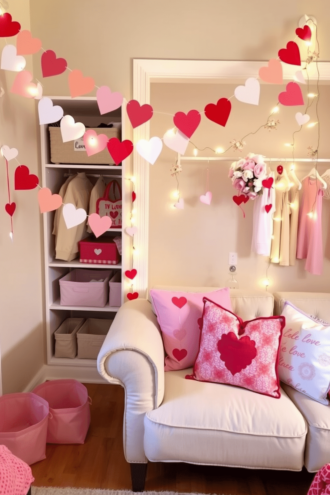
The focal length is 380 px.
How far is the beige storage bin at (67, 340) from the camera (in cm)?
261.5
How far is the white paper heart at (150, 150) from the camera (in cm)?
174.4
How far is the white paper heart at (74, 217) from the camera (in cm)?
189.5
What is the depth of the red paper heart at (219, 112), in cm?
174.4
